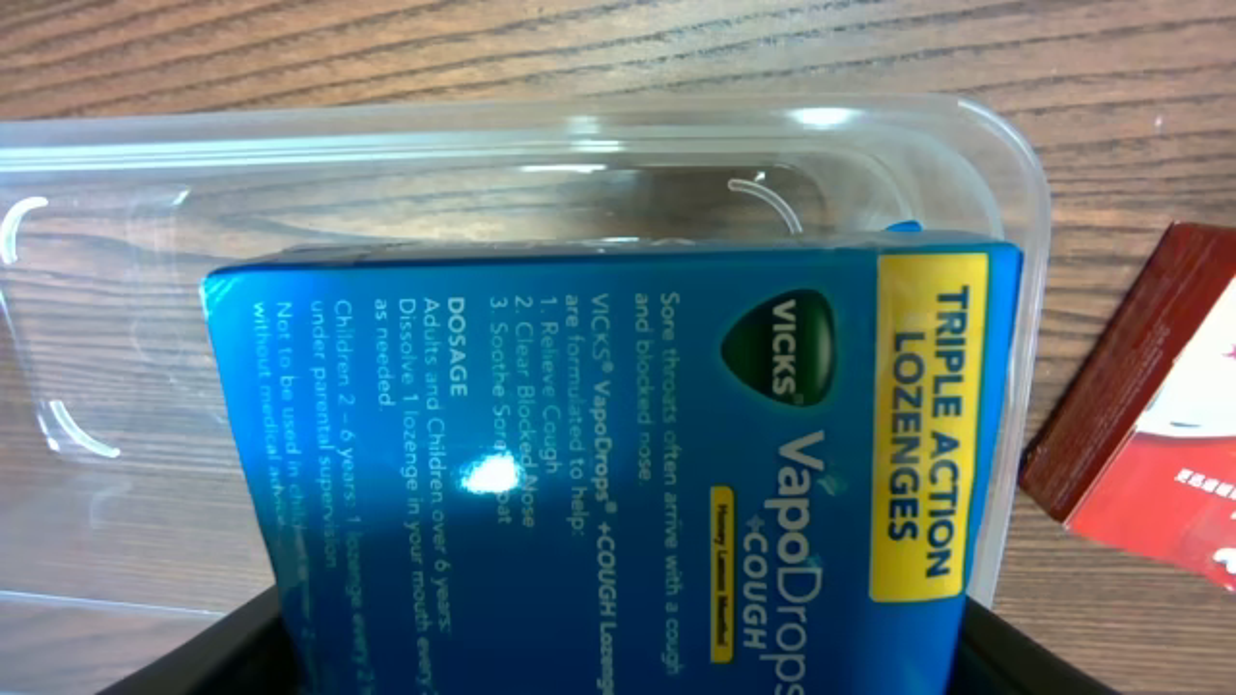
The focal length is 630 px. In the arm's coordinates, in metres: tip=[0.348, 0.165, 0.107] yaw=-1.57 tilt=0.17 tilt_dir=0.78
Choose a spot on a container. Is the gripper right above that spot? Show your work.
Container: pixel (143, 199)
Where the gripper would land: (656, 346)
Error right in the image ≈ -0.177 m
Error up in the image ≈ 0.044 m
Image right, in the arm's axes = (cos(yaw), sin(yaw)) = (cos(-1.57), sin(-1.57)) = (0.001, -1.000)
Image up, in the arm's axes = (-sin(yaw), cos(yaw)) = (1.000, 0.001)
Move = error right * image right + error up * image up = -0.177 * (0.001, -1.000) + 0.044 * (1.000, 0.001) = (0.044, 0.177) m
Target = tip + move = (0.348, 0.165) + (0.044, 0.177) = (0.392, 0.342) m
Distance to move = sqrt(0.044^2 + 0.177^2) = 0.182 m
Lined up (within 0.02 m)? 0.182 >= 0.02, so no
